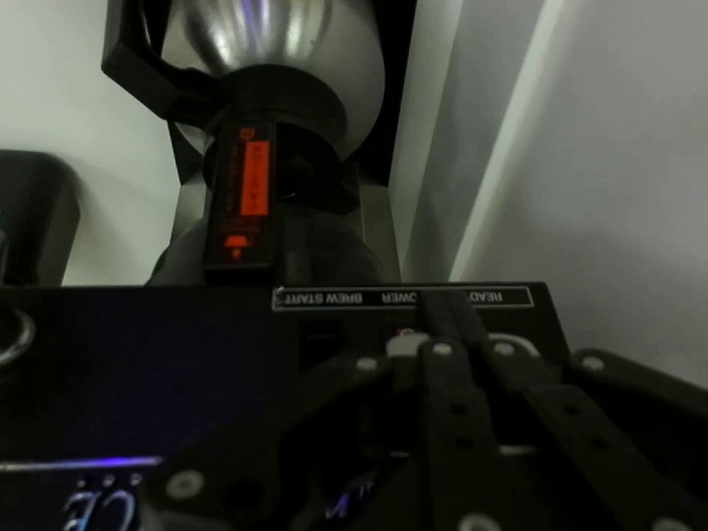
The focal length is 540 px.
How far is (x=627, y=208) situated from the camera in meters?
0.26

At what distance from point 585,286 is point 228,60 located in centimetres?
26.4

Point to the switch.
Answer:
[407, 332]

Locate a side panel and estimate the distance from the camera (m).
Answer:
[639,184], 0.251 m

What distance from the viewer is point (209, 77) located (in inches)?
13.31

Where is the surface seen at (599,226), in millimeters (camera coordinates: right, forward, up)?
(128, 286, 20)

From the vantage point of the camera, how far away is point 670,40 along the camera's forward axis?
0.23 metres

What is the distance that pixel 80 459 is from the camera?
0.487 feet

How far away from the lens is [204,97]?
32.7 cm

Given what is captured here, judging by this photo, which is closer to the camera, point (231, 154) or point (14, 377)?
point (14, 377)

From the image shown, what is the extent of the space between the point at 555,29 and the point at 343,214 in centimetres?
18.4

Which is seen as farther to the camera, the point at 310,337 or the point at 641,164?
the point at 641,164

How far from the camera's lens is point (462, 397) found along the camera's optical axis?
10.2 cm

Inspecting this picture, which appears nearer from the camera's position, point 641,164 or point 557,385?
point 557,385

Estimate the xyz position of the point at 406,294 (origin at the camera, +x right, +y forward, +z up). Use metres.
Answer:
(0.019, 0.193, -0.010)

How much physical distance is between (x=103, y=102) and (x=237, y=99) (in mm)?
256

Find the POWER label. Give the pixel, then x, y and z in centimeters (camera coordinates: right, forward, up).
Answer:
(397,297), at (1.5, 19.2, -1.1)

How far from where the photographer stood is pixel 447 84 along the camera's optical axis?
51.5 centimetres

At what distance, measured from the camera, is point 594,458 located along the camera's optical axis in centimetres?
8.6

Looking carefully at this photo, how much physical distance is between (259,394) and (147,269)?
61.4 cm
